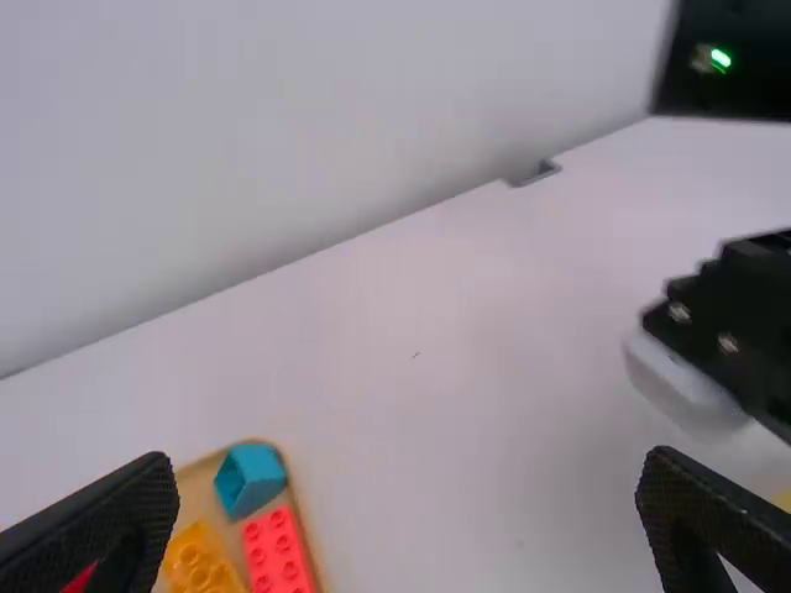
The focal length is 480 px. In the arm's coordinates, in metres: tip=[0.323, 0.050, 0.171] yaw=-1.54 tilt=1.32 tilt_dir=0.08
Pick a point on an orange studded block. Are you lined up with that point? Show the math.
Orange studded block: at (199, 560)
Spot straight below the gripper: below the picture
Error right in the picture ≈ -0.158 m
Error up in the picture ≈ 0.063 m
Picture right, in the arm's axes = (cos(yaw), sin(yaw)) = (cos(-1.54), sin(-1.54)) = (0.031, -1.000)
Picture up, in the arm's axes = (-sin(yaw), cos(yaw)) = (1.000, 0.031)
Move = error right × picture right + error up × picture up = -0.158 × (0.031, -1.000) + 0.063 × (1.000, 0.031) = (0.058, 0.160) m
Goal = tip + move = (0.323, 0.050) + (0.058, 0.160) = (0.381, 0.210) m
Length of the move = √(0.058² + 0.160²) = 0.170 m
Lined up (within 0.02 m)? 0.170 ≥ 0.02, so no
